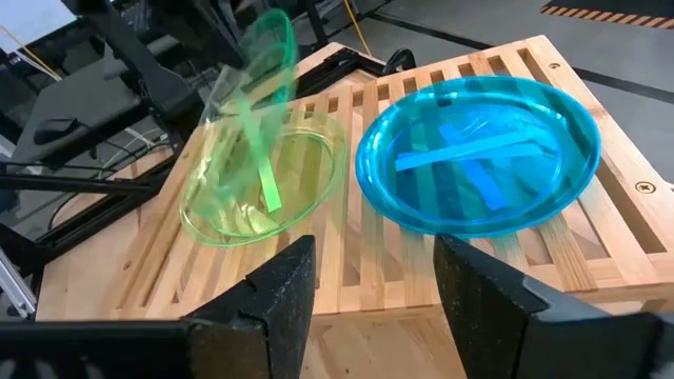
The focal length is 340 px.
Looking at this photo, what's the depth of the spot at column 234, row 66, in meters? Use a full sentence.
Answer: The range from the camera to the spot at column 234, row 66 is 0.293 m.
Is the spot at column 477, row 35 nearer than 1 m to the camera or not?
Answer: No.
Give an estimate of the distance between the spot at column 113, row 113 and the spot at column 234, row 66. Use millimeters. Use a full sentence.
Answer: The segment joining the spot at column 113, row 113 and the spot at column 234, row 66 has a length of 791 mm.
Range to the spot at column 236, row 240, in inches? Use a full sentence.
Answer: From where the picture was taken, the spot at column 236, row 240 is about 10.6 in away.
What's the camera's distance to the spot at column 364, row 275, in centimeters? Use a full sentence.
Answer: In this image, the depth of the spot at column 364, row 275 is roughly 21.8 cm.
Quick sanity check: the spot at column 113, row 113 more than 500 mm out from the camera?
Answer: Yes.
